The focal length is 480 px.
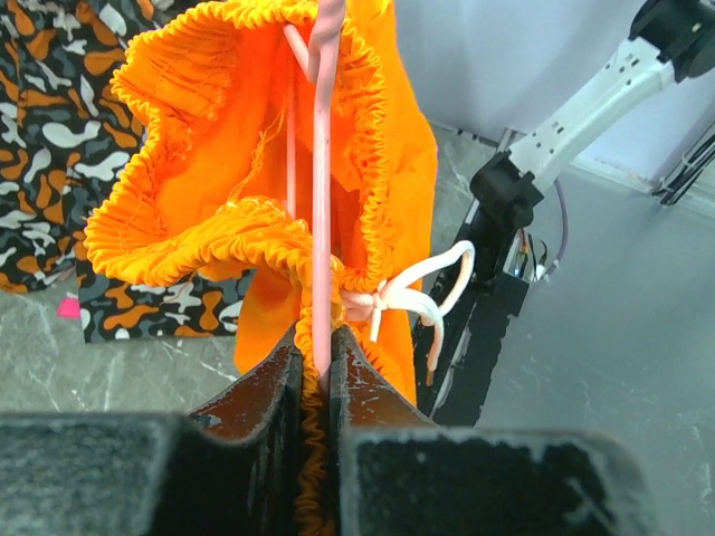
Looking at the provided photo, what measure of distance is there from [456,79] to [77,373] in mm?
771

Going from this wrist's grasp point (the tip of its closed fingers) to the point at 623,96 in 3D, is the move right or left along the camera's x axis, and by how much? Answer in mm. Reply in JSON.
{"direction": "right", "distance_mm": 301}

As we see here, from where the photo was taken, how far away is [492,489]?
0.03 m

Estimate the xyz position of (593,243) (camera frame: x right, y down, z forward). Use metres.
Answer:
(0.372, -0.038, 0.767)

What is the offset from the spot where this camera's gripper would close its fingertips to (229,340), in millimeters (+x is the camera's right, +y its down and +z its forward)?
(-153, 73, 461)

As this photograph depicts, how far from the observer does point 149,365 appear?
1.900 feet

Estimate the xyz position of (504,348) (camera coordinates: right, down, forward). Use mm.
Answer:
(193, 107, 638)

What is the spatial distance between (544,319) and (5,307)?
71.7 centimetres

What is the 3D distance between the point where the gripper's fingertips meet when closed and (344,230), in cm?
4.2

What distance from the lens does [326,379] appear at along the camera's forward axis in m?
0.11

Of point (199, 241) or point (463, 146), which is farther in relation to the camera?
point (463, 146)

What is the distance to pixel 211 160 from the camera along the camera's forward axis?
18.8 cm

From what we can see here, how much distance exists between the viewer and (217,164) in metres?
0.19

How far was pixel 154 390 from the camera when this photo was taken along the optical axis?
0.56 m

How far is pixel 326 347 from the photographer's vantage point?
0.12 meters

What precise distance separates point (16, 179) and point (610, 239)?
0.86 meters

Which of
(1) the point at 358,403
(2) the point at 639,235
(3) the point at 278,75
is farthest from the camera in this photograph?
(2) the point at 639,235

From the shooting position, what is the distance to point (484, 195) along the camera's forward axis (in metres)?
0.65

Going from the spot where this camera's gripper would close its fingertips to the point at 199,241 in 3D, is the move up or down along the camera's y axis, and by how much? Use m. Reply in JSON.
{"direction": "up", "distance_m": 0.027}

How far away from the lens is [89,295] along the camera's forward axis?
607mm

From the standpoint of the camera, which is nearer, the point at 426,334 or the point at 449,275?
the point at 426,334

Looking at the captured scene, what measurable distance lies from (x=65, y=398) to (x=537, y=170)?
627mm

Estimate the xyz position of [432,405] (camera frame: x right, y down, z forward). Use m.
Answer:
(0.090, 0.166, 0.582)

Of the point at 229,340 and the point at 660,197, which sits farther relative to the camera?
the point at 660,197

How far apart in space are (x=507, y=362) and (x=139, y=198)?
1.803 feet

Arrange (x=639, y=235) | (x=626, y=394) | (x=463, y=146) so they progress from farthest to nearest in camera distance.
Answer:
1. (x=463, y=146)
2. (x=639, y=235)
3. (x=626, y=394)

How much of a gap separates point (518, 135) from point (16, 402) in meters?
0.89
